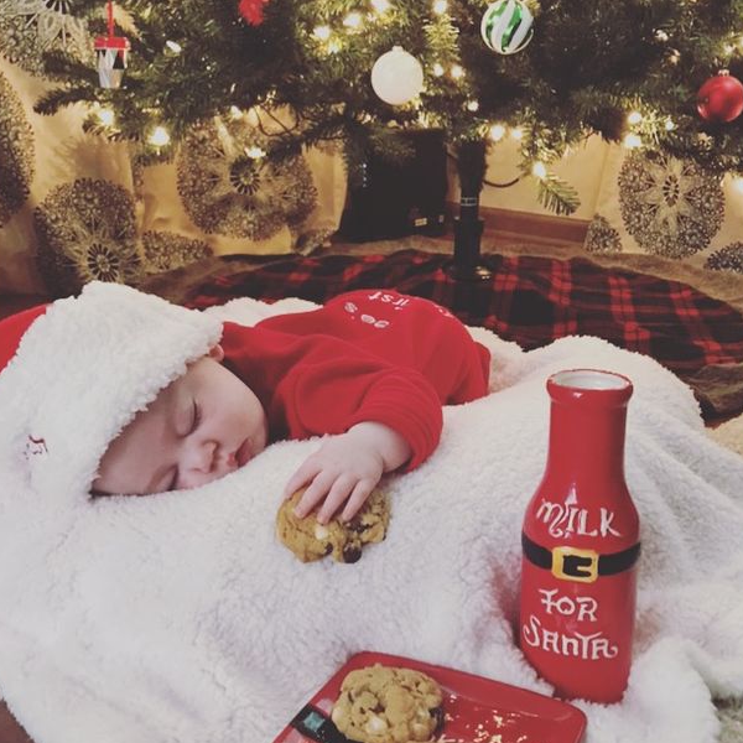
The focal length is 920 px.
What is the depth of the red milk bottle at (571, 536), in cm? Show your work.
Endpoints: (594, 370), (571, 700)
Physical span: about 22.5 cm
Apparent span = sqrt((594 - 571)^2 + (700 - 370)^2) = 331 px
Distance = focal length * physical span / apparent span = 920 * 22.5 / 331 = 62.5 cm
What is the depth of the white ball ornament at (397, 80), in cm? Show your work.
Endpoints: (397, 46), (397, 107)
Physical span: about 9.1 cm
Apparent span = 107 - 46 = 61 px
Distance = focal length * physical span / apparent span = 920 * 9.1 / 61 = 137.2 cm
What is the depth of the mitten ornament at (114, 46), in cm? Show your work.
Endpoints: (110, 2), (110, 91)
Physical span: about 15.4 cm
Apparent span = 91 - 2 = 89 px
Distance = focal length * physical span / apparent span = 920 * 15.4 / 89 = 159.2 cm
